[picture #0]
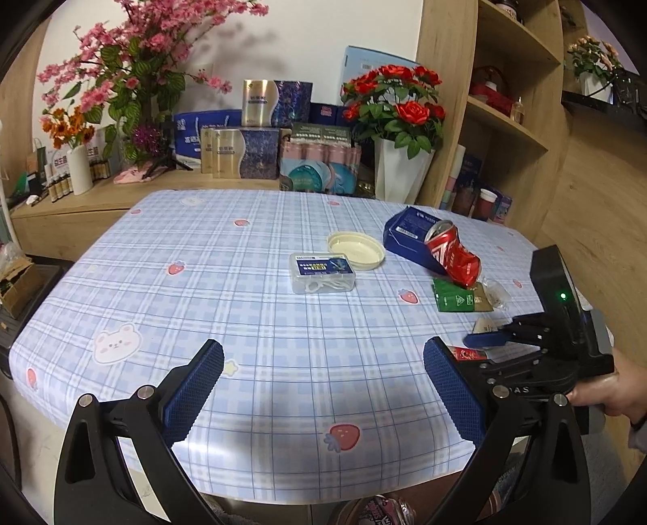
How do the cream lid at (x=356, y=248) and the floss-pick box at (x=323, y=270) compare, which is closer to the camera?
floss-pick box
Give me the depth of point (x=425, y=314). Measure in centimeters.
30.1
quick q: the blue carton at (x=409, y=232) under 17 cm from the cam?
No.
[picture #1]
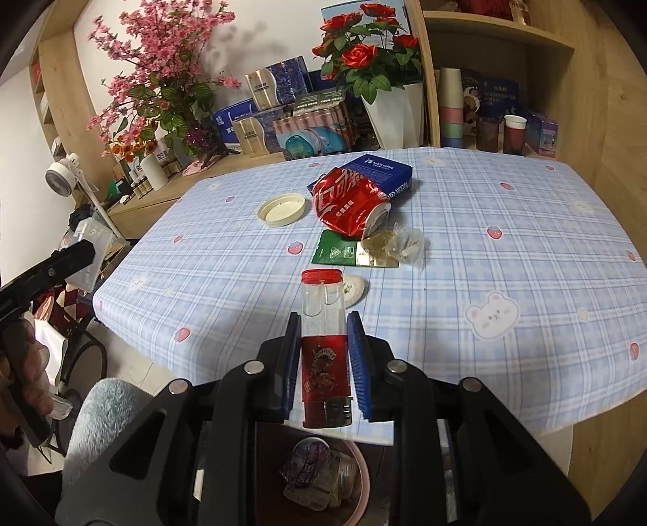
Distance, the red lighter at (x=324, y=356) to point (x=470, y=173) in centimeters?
48.6
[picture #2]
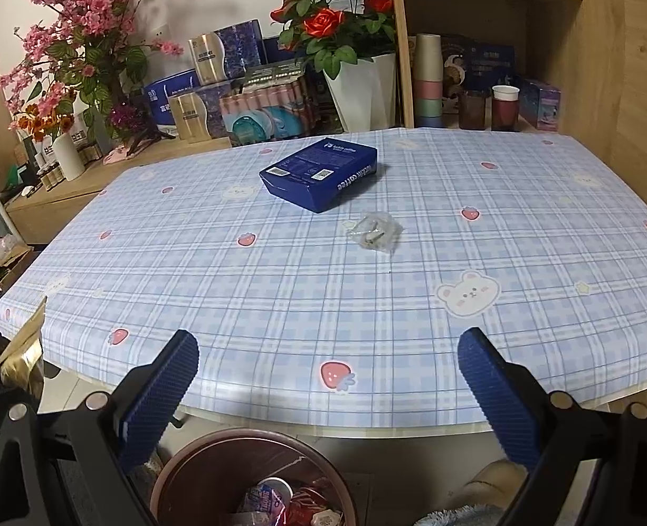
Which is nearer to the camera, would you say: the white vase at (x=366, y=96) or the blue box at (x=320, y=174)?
blue box
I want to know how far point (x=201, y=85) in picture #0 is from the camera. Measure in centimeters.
68.5
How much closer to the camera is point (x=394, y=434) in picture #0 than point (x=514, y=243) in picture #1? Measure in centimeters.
10.3
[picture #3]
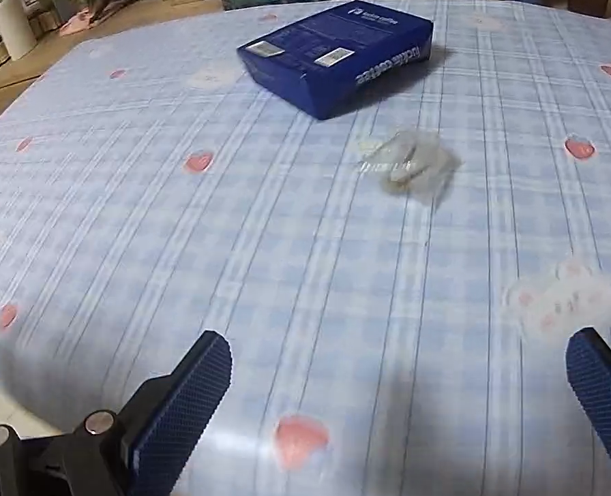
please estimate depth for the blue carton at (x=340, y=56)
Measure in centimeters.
32.2
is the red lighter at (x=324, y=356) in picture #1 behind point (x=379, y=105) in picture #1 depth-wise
No.
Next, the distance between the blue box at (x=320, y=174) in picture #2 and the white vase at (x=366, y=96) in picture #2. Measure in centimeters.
31.2
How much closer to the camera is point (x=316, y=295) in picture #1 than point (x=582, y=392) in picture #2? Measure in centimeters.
7.0
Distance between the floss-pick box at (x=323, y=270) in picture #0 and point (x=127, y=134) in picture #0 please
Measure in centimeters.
94.3
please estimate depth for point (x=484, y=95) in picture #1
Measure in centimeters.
55.4
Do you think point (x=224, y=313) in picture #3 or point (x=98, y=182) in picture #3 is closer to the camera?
point (x=224, y=313) in picture #3
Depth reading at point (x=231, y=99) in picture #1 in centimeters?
93.4
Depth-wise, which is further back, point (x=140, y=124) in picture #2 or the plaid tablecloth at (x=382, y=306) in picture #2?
point (x=140, y=124) in picture #2
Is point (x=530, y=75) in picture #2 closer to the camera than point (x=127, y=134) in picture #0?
No.
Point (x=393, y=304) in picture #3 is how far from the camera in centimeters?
21.6
